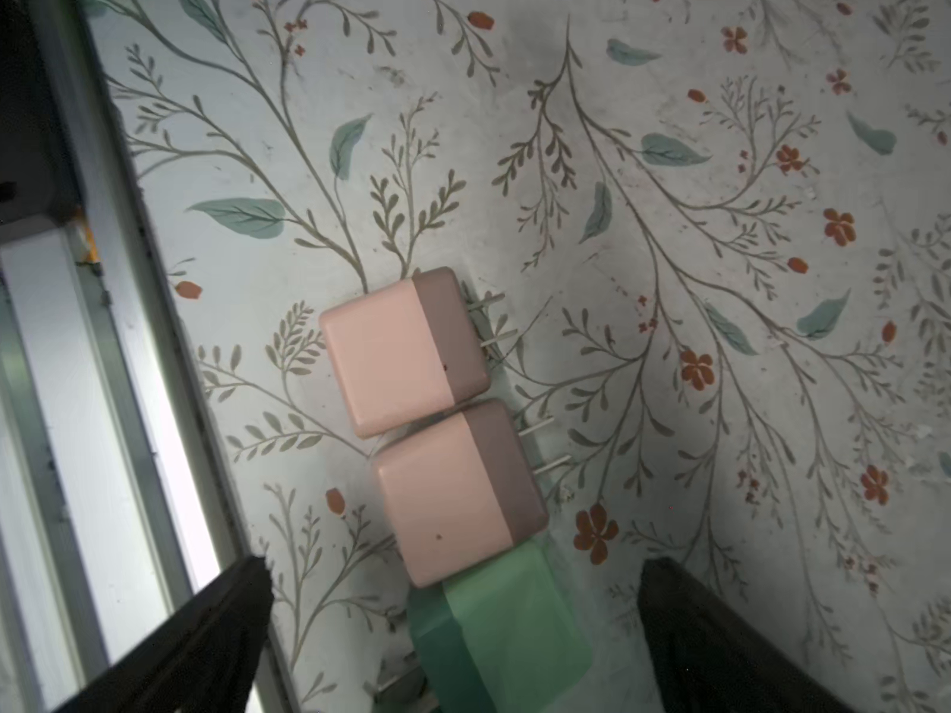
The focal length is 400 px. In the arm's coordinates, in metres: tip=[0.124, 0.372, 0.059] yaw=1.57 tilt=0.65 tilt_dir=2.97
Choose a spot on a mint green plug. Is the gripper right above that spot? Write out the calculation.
Mint green plug: at (500, 623)
Spot straight below the gripper: (455, 545)
Offset right in the image ≈ 0.014 m
Offset up in the image ≈ -0.022 m
Image right, in the arm's axes = (cos(yaw), sin(yaw)) = (cos(1.57), sin(1.57)) = (0.001, 1.000)
Image up, in the arm's axes = (-sin(yaw), cos(yaw)) = (-1.000, 0.001)
Move = offset right * image right + offset up * image up = 0.014 * (0.001, 1.000) + (-0.022) * (-1.000, 0.001) = (0.022, 0.014) m
Target = tip + move = (0.124, 0.372) + (0.022, 0.014) = (0.146, 0.386) m
Length of the move = sqrt(0.022^2 + 0.014^2) = 0.026 m
Lined up (within 0.02 m)? 0.026 >= 0.02, so no
